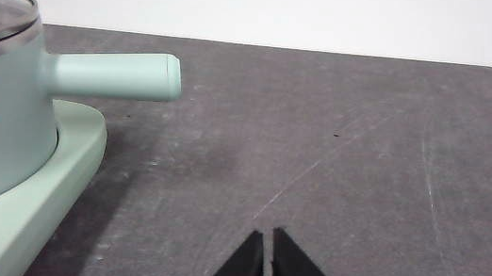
the handle at (139, 75), width
Options: 4.8 cm | 2.7 cm | 8.5 cm
Answer:
2.7 cm
